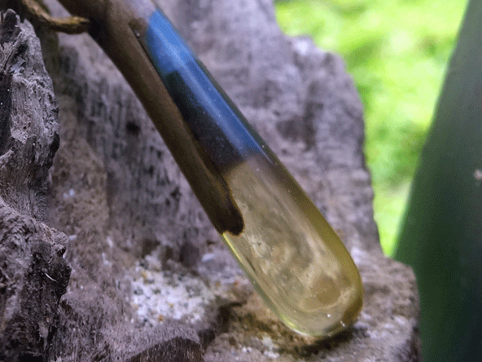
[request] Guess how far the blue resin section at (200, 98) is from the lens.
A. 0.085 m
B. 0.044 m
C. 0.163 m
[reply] A. 0.085 m
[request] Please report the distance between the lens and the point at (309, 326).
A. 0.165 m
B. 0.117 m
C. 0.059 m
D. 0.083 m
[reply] D. 0.083 m
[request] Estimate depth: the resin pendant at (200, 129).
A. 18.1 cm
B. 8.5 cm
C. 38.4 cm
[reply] B. 8.5 cm
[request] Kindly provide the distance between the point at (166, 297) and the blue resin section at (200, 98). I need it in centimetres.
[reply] 2.3 cm.
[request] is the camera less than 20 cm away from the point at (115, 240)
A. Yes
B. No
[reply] A. Yes
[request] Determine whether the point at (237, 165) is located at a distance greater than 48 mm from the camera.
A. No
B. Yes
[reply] B. Yes
